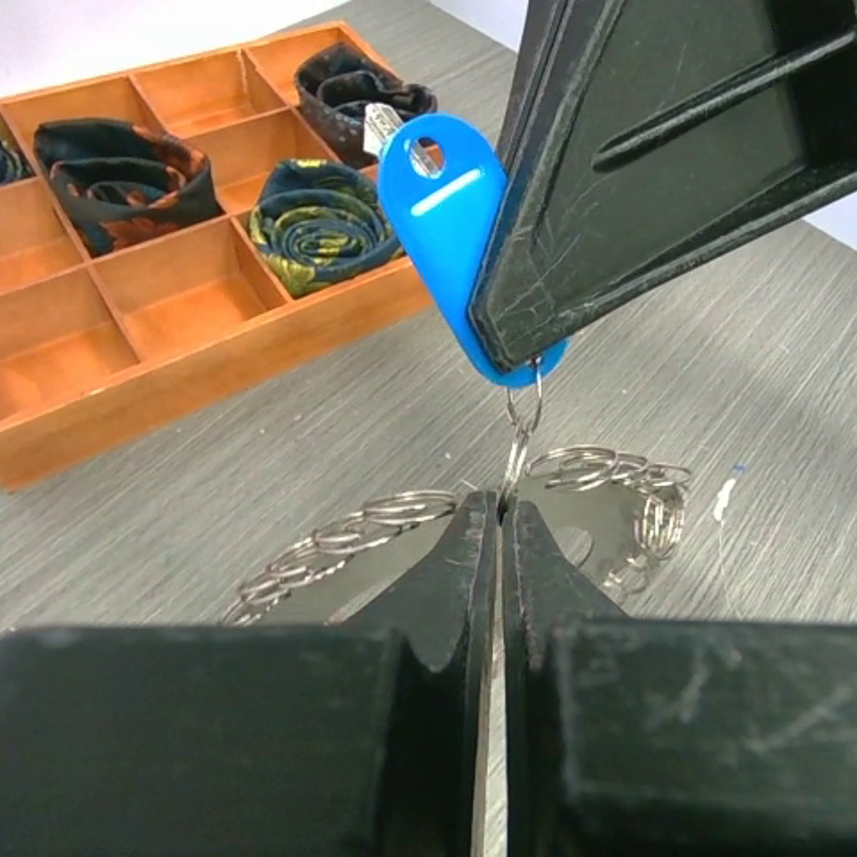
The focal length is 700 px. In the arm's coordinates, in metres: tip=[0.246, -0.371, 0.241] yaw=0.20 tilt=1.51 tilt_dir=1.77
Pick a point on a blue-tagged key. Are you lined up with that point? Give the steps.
Blue-tagged key: pixel (443, 193)
Going straight down, the gripper lands at: (495, 511)
Offset right in the image ≈ -0.015 m
Offset up in the image ≈ 0.022 m
Image right, in the arm's axes = (cos(yaw), sin(yaw)) = (cos(0.20), sin(0.20)) = (0.980, 0.199)
Image up, in the arm's axes = (-sin(yaw), cos(yaw)) = (-0.199, 0.980)
Move = offset right × image right + offset up × image up = -0.015 × (0.980, 0.199) + 0.022 × (-0.199, 0.980) = (-0.019, 0.019) m
Goal = tip + move = (0.246, -0.371) + (-0.019, 0.019) = (0.227, -0.352) m
Distance to move = √((-0.019)² + 0.019²) = 0.027 m
Lined up (within 0.02 m)? 0.027 ≥ 0.02, so no
